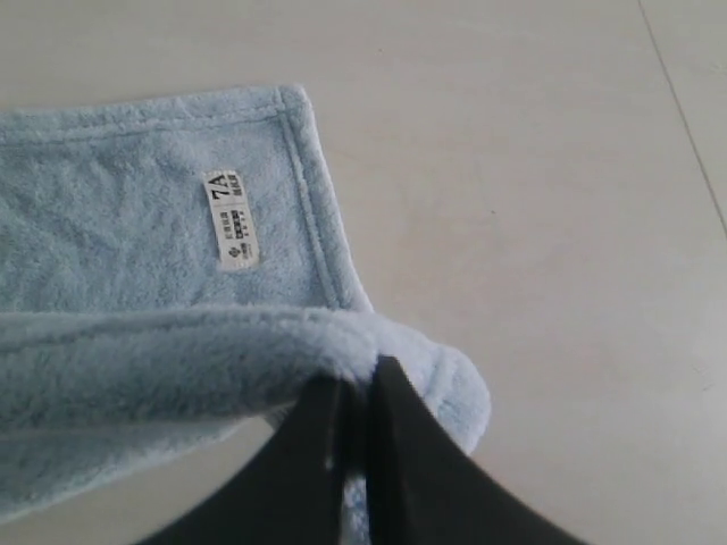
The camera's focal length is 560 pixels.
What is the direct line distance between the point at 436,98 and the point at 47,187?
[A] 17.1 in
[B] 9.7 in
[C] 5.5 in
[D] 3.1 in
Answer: [B] 9.7 in
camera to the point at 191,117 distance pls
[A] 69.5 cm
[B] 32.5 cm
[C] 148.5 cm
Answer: [B] 32.5 cm
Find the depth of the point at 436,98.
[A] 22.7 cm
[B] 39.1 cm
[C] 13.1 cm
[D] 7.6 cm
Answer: [B] 39.1 cm
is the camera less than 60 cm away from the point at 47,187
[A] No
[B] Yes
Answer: [B] Yes
